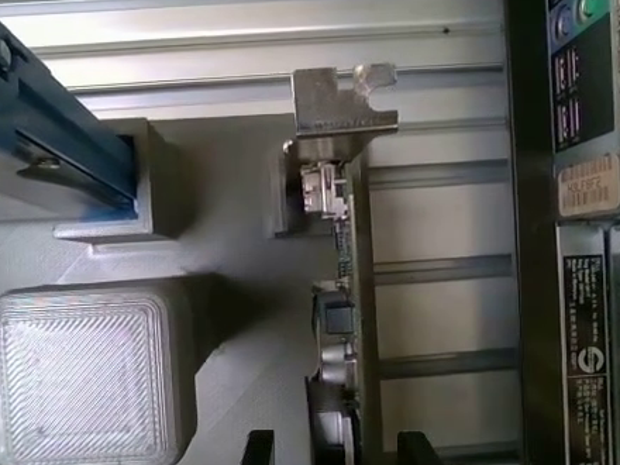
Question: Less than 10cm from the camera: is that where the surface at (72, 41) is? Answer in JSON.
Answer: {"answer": false}

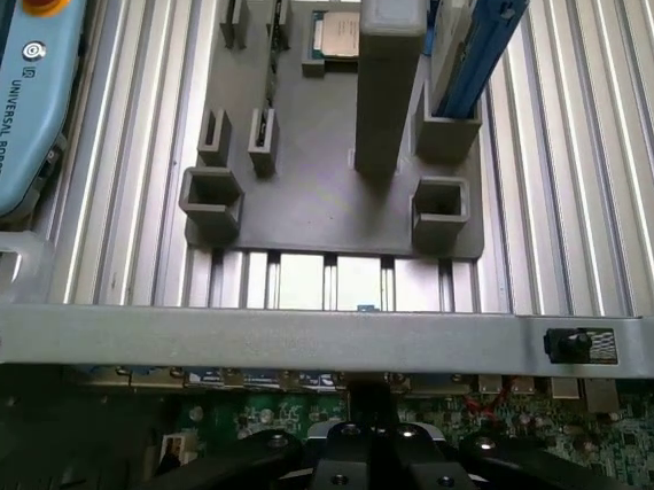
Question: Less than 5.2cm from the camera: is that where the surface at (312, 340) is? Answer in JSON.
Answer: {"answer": false}

